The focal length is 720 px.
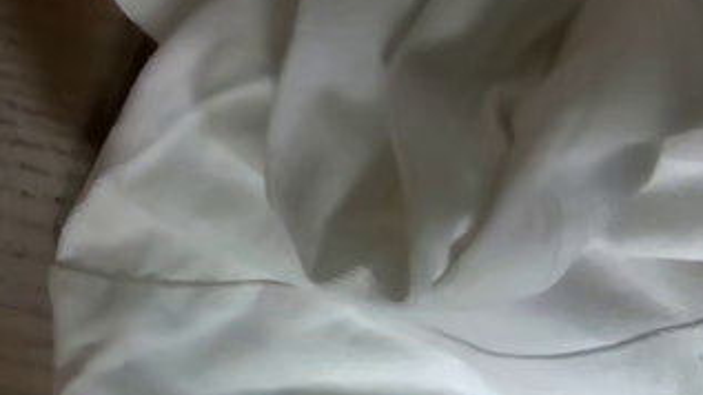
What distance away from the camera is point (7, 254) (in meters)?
0.145

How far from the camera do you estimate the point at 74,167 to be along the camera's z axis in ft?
0.457

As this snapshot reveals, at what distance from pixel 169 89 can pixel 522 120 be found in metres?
0.045

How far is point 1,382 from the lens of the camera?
0.159 metres

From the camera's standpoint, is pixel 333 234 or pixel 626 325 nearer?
pixel 333 234

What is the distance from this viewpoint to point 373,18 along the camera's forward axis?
0.081m

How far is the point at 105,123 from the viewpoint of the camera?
137 mm

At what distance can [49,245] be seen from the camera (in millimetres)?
146

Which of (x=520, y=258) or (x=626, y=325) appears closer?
(x=520, y=258)

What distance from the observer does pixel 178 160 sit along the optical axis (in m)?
0.099

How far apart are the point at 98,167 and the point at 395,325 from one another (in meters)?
0.054

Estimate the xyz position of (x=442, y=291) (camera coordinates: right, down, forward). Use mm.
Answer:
(10, 10, 77)

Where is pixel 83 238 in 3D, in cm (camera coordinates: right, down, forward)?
(-4.1, 0.6, 10.7)

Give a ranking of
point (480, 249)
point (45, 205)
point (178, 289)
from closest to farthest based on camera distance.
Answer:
point (480, 249) < point (178, 289) < point (45, 205)

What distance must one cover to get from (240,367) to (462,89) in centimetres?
6.5

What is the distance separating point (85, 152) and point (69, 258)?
3.5cm

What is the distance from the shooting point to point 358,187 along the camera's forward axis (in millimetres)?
80

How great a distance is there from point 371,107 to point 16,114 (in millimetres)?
83

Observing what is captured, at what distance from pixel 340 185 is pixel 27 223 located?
9.0 cm

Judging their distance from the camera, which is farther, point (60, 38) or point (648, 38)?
point (60, 38)

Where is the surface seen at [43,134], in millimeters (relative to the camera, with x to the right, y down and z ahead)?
(-59, -12, 135)

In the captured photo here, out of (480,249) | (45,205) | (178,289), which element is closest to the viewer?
(480,249)

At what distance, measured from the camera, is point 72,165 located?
13.9 cm
